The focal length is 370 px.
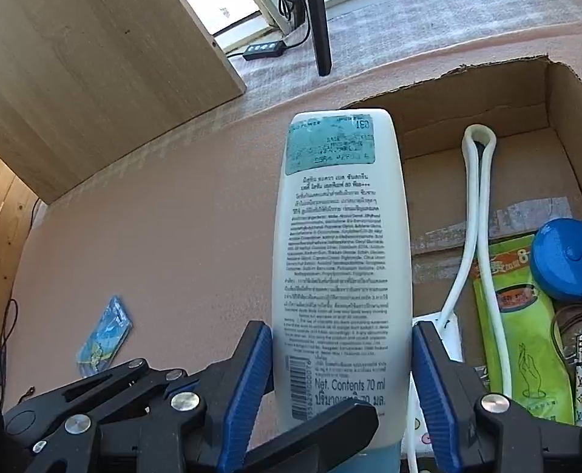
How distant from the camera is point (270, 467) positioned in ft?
0.260

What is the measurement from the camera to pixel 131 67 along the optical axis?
41.5cm

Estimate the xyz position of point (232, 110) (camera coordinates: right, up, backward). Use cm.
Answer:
(-7.3, 15.0, -43.1)

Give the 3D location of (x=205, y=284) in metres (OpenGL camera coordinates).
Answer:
(-0.076, -0.042, -0.323)

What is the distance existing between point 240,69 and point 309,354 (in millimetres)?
455

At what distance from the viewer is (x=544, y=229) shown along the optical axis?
17.4 centimetres

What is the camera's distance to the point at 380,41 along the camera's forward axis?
1.157ft

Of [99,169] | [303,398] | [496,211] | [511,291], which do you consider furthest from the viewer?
[99,169]

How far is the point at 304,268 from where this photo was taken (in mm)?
115

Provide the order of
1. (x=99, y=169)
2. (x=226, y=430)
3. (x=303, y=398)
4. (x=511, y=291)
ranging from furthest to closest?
1. (x=99, y=169)
2. (x=511, y=291)
3. (x=303, y=398)
4. (x=226, y=430)

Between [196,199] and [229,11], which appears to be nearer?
[196,199]

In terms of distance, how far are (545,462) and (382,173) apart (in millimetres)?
93

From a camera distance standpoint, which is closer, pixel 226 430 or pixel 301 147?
pixel 226 430

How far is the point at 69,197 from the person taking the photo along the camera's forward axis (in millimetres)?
624

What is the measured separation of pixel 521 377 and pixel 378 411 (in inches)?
3.91

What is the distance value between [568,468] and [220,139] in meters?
0.417

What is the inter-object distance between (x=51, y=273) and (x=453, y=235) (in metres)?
0.602

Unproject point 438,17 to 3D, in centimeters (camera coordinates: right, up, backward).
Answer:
(15.1, 23.6, -32.8)

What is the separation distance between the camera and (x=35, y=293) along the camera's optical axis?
0.550m

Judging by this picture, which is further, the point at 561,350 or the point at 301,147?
the point at 561,350

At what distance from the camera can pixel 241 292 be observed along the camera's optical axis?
11.71 inches

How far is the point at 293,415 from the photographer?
0.366ft

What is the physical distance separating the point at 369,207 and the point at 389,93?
0.141 meters
